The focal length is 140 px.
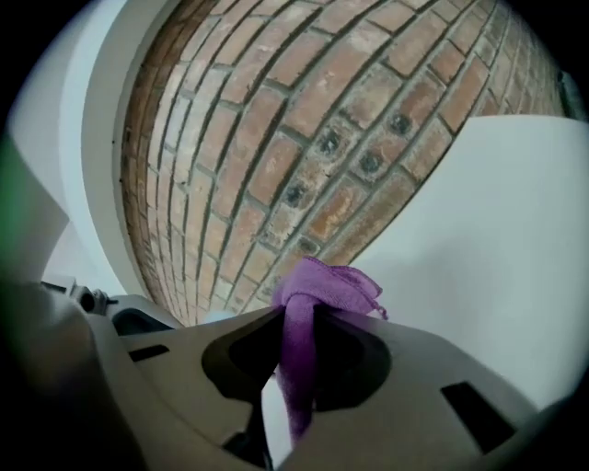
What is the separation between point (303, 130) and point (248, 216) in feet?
0.560

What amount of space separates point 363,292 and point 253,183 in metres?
0.218

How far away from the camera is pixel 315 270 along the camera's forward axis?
102mm

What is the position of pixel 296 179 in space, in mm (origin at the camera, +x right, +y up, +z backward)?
(-1, 90, -206)

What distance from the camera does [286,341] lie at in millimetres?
88

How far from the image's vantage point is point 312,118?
15.9 cm

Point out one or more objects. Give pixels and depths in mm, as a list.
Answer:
- cloth [313, 288]: 93 mm

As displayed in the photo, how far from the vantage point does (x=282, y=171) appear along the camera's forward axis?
0.202 m

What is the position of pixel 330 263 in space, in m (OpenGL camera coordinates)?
(0.066, -0.051, -0.269)

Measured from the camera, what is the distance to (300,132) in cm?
17.2

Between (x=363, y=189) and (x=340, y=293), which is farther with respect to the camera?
(x=363, y=189)

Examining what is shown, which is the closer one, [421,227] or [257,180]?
[421,227]

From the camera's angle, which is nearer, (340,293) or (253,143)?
(340,293)

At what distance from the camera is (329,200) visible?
21.2 centimetres

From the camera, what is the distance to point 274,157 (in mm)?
193

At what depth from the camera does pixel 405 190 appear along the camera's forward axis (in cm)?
18.2

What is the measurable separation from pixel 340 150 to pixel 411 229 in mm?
153

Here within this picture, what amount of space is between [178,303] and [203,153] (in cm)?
76.0
